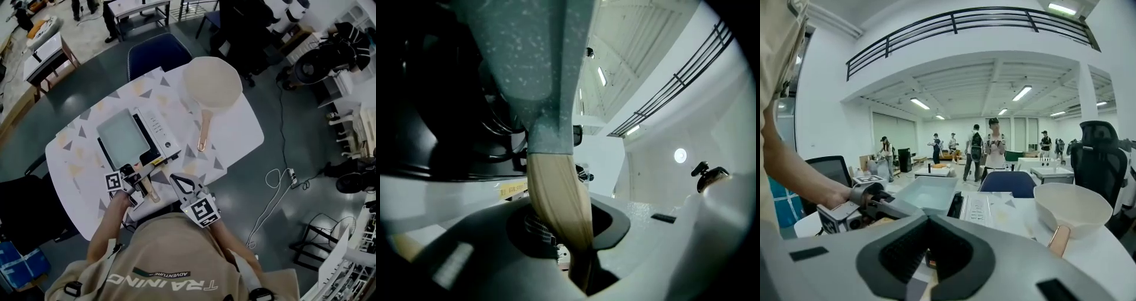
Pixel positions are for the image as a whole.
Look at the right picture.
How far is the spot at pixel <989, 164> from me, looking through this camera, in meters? approx. 2.069 m
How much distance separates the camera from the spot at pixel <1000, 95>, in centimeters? approx. 386.6 cm
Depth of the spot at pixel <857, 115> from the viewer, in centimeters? approx. 287.4 cm
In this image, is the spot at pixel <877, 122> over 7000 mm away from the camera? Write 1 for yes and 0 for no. 0
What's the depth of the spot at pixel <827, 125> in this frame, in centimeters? approx. 191.3 cm
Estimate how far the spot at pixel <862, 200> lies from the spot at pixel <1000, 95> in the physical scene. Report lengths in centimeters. approx. 470.4 cm
